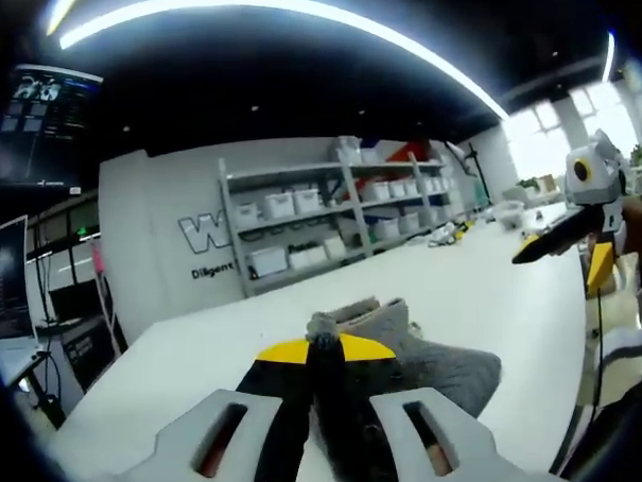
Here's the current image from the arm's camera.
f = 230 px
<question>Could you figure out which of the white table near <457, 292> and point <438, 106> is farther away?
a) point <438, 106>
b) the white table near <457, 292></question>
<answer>a</answer>
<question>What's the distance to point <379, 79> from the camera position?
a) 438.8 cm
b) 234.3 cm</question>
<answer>b</answer>
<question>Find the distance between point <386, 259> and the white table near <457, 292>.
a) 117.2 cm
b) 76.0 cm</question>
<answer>b</answer>
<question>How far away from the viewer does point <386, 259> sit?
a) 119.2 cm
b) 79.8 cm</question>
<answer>a</answer>
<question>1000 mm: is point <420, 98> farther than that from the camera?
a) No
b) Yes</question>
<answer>b</answer>
